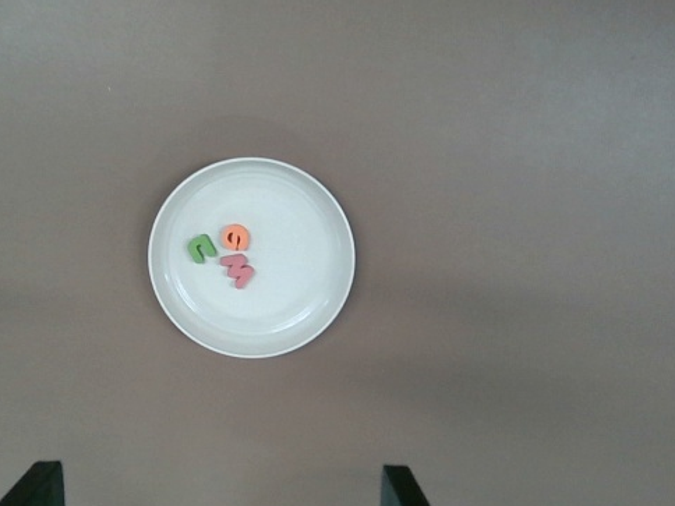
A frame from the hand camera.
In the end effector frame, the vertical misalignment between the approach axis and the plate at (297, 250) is 5 cm up.
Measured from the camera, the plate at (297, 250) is 54 cm away.
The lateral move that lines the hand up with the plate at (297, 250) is 5 cm to the right.
